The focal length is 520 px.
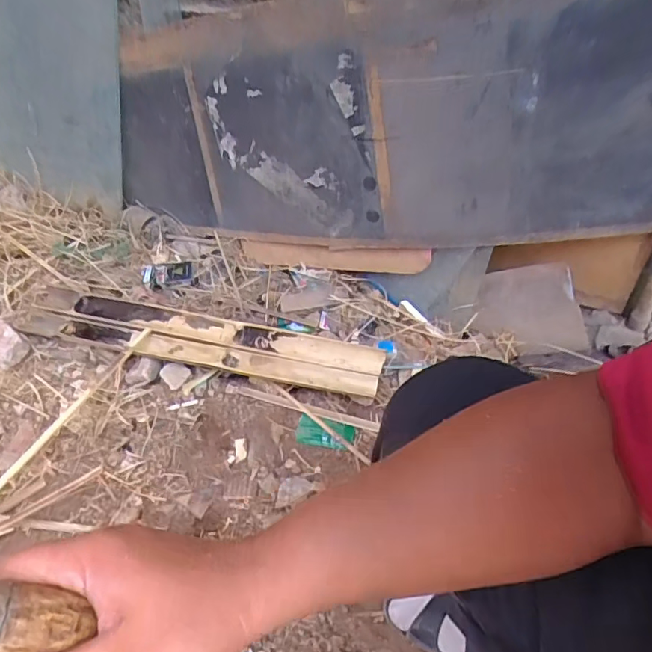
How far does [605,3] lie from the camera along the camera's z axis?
0.766 meters

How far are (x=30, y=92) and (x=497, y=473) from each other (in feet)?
4.855

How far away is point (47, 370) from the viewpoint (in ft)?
3.455

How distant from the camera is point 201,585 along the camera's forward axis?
243mm

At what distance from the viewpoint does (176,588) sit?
238 mm

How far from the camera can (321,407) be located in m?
0.958

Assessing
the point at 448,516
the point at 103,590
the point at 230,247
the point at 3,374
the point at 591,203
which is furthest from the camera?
the point at 230,247

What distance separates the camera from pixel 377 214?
3.202ft

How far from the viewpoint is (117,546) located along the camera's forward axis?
9.68 inches

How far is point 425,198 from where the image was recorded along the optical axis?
38.98 inches

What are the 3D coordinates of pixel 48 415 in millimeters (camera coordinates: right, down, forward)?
(-517, 166, 975)

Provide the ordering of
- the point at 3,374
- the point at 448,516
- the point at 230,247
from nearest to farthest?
the point at 448,516 → the point at 3,374 → the point at 230,247

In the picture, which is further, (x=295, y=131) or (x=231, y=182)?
(x=231, y=182)

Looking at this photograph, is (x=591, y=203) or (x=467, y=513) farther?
(x=591, y=203)

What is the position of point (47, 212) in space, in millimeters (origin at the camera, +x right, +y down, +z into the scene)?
(-746, -303, 1404)

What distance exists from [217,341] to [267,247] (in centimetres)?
28.0

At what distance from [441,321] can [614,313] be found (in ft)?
1.133

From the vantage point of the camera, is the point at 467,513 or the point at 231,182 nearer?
the point at 467,513

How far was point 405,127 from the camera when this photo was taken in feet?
3.070

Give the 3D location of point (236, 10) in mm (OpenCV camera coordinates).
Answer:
(-175, -619, 1029)

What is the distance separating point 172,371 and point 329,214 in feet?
1.418

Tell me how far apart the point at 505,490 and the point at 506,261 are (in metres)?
0.784

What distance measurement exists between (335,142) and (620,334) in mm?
654
